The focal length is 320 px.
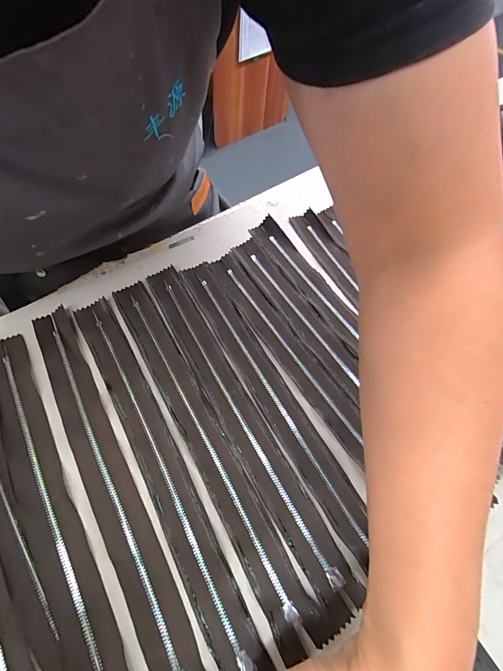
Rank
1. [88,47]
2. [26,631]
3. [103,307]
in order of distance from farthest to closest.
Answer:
[103,307] → [26,631] → [88,47]

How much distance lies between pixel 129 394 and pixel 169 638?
16.8 cm

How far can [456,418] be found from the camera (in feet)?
0.477

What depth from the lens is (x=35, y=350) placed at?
10.41 inches

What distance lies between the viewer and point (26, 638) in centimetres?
17.7

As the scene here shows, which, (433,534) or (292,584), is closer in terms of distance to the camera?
(433,534)

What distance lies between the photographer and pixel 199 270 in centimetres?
32.7

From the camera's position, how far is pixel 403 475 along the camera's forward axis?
0.151m

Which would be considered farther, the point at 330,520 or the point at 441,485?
the point at 330,520

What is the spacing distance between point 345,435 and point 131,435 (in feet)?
0.581

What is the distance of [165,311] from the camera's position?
0.301 meters

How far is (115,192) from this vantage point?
0.726 feet

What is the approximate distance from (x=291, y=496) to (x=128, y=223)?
0.934 feet

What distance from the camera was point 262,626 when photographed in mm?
200

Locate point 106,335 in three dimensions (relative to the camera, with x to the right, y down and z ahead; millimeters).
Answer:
(-132, 1, 282)

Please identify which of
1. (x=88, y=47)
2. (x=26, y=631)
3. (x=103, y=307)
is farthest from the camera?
(x=103, y=307)

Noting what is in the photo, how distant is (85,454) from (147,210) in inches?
9.17

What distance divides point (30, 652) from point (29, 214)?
0.273m

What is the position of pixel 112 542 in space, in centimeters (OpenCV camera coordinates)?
(-9.7, 14.4, 20.7)

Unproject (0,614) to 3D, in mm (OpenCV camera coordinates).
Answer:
(-159, 177, 182)

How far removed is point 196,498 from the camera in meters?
0.230

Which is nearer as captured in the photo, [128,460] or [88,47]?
[88,47]

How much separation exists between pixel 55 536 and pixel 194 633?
0.113 m
